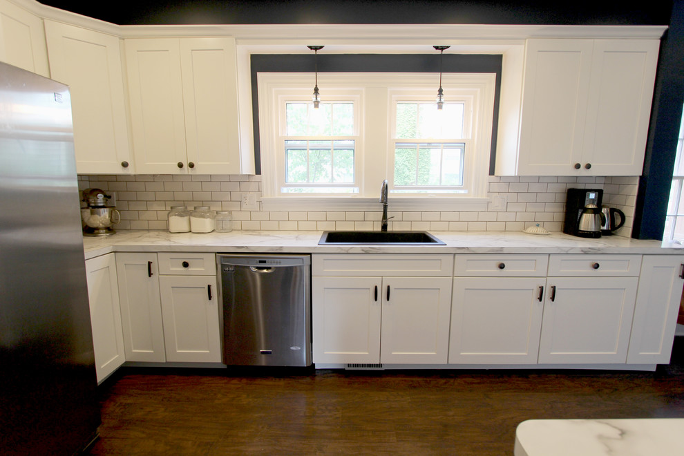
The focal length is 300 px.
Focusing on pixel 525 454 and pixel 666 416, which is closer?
pixel 525 454

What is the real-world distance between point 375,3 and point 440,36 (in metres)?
0.55

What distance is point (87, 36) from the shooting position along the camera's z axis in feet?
6.47

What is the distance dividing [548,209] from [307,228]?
2055mm

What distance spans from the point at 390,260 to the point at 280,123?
4.85 ft

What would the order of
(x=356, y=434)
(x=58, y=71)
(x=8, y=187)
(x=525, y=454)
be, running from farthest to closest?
(x=58, y=71) → (x=356, y=434) → (x=8, y=187) → (x=525, y=454)

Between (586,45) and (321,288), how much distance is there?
2453 millimetres

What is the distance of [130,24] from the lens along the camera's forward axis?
7.31 feet

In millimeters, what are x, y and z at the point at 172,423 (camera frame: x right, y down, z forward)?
(-962, 1111, 1699)

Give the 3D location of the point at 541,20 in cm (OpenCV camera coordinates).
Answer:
(147, -153, 221)

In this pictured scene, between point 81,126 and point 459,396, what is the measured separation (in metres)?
3.05

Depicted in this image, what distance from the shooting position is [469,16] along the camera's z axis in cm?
222

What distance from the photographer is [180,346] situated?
6.82 feet

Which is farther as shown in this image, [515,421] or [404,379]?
[404,379]

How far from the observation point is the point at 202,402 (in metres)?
1.86

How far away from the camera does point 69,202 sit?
4.52 ft

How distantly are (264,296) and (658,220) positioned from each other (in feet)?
9.47

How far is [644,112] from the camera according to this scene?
211cm

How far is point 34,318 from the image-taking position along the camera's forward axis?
3.98 ft

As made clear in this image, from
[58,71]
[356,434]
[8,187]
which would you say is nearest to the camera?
[8,187]

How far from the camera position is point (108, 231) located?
2.38 m

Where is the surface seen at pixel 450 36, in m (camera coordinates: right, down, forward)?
(0.76, -1.33, 2.09)

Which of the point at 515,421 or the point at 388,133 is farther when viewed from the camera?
the point at 388,133
